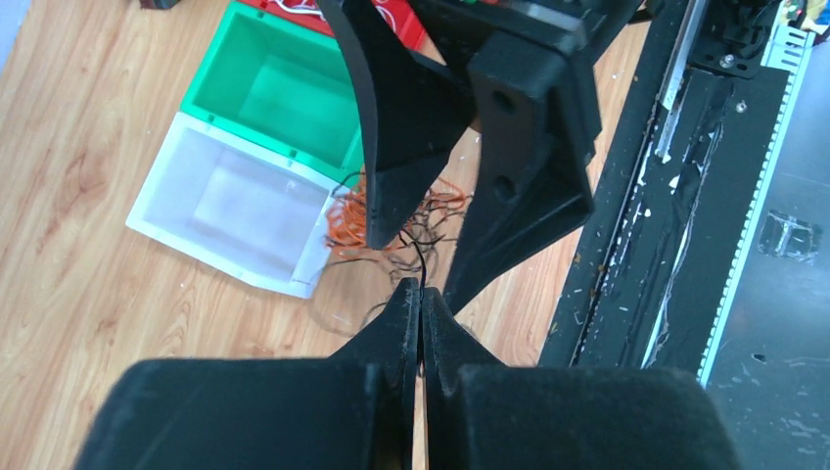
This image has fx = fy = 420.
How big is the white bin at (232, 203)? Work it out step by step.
Actual span ~ 18.6 cm
Edges: (151, 166), (329, 249)
Span in the image = sqrt((329 - 151)**2 + (249 - 166)**2) = 196 px
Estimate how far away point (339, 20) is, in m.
0.14
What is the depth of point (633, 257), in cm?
44.5
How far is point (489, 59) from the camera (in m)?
0.10
